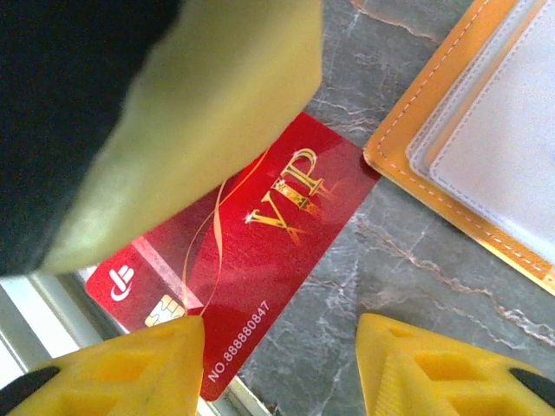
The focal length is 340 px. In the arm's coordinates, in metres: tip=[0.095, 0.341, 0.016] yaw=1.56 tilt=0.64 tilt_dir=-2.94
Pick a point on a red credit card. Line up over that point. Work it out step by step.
Red credit card: at (282, 211)
Spot straight below the gripper: (284, 330)
Gap right in the picture: about 0.000 m
Gap up in the picture: about 0.034 m
Picture right, in the arm's axes = (cos(yaw), sin(yaw)) = (cos(1.56), sin(1.56)) = (0.011, 1.000)
Picture up, in the arm's axes = (-sin(yaw), cos(yaw)) = (-1.000, 0.011)
Move = gap right * picture right + gap up * picture up = 0.000 * (0.011, 1.000) + 0.034 * (-1.000, 0.011) = (-0.034, 0.000) m
Target = tip + move = (0.095, 0.341) + (-0.034, 0.000) = (0.061, 0.341) m
Length of the move = sqrt((-0.034)^2 + 0.000^2) = 0.034 m
Already lined up (within 0.02 m)? 0.034 >= 0.02, so no
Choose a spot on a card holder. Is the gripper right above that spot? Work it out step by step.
Card holder: at (465, 51)
Spot straight below the gripper: (284, 330)
Gap right in the picture: about 0.052 m
Gap up in the picture: about 0.078 m
Picture right, in the arm's axes = (cos(yaw), sin(yaw)) = (cos(1.56), sin(1.56)) = (0.011, 1.000)
Picture up, in the arm's axes = (-sin(yaw), cos(yaw)) = (-1.000, 0.011)
Move = gap right * picture right + gap up * picture up = 0.052 * (0.011, 1.000) + 0.078 * (-1.000, 0.011) = (-0.077, 0.053) m
Target = tip + move = (0.095, 0.341) + (-0.077, 0.053) = (0.018, 0.394) m
Length of the move = sqrt((-0.077)^2 + 0.053^2) = 0.093 m
Lined up (within 0.02 m)? 0.093 >= 0.02, so no
